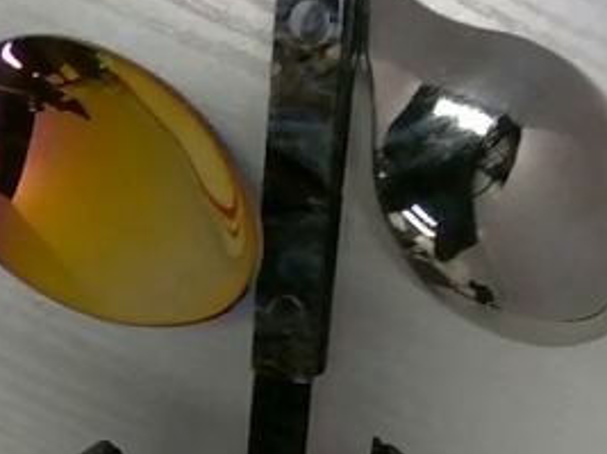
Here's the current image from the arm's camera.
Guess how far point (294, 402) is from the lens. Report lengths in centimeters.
15.5 cm
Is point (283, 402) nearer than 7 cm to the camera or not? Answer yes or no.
No
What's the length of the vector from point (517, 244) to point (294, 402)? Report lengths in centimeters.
4.9 cm
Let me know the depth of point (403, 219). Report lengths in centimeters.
16.1 cm
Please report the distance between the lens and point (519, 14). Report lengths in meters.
0.161 m
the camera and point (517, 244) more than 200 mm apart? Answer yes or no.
No
